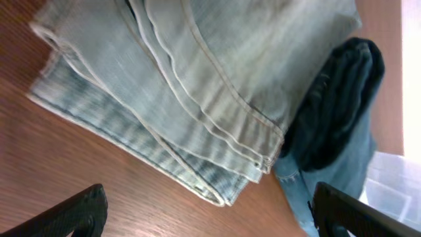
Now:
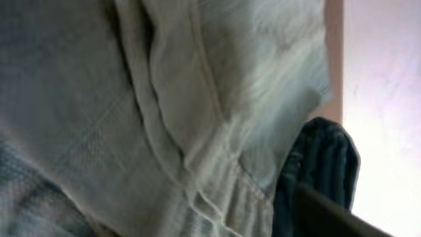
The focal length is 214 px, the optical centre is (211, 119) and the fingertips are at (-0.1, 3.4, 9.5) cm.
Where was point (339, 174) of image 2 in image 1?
[358, 88]
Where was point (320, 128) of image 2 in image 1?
[350, 47]
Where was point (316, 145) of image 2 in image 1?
[342, 65]
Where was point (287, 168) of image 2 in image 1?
[314, 87]
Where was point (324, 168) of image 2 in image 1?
[346, 85]
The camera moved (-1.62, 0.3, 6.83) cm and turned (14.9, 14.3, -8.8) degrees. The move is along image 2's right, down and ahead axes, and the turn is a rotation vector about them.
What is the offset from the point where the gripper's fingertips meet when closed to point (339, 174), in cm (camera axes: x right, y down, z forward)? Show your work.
Match in image 1: (358, 88)
Lens distortion: small
Corrected for the turn = (358, 88) rotated by (-14.9, -14.3, 8.8) degrees = (289, 161)
Disparity in x = 289 - 339 = -50 px
Pixels from centre = 289 - 211 = 78 px
Depth = (focal length * move right - pixels from centre * move ahead) / disparity = (214 * (-1.62) - 78 * 6.83) / (-50) = (-346.68 - 532.74) / (-50) = -879.42 / (-50) = 17.6 cm
Right of the camera = (x - centre x) * depth / focal length = (339 - 211) * 17.6 / 214 = 10.5 cm
Down from the camera = (y - centre y) * depth / focal length = (174 - 119) * 17.6 / 214 = 4.5 cm
From the fingertips = (right, down, depth) - fingertips = (10.5, 4.5, 17.6) - (-0.1, 3.4, 9.5) = (10.6, 1.1, 8.1) cm
Between the fingers? no
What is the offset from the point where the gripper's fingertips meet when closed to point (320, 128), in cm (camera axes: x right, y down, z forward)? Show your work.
Match in image 1: (350, 47)
Lens distortion: small
Corrected for the turn = (350, 47) rotated by (-14.9, -14.3, 8.8) degrees = (284, 125)
Disparity in x = 284 - 320 = -36 px
Pixels from centre = 284 - 211 = 73 px
Depth = (focal length * move right - pixels from centre * move ahead) / disparity = (214 * (-1.62) - 73 * 6.83) / (-36) = (-346.68 - 498.59) / (-36) = -845.27 / (-36) = 23.5 cm
Right of the camera = (x - centre x) * depth / focal length = (320 - 211) * 23.5 / 214 = 12.0 cm
Down from the camera = (y - centre y) * depth / focal length = (128 - 119) * 23.5 / 214 = 1.0 cm
From the fingertips = (right, down, depth) - fingertips = (12.0, 1.0, 23.5) - (-0.1, 3.4, 9.5) = (12.1, -2.4, 14.0) cm
Between the fingers? no
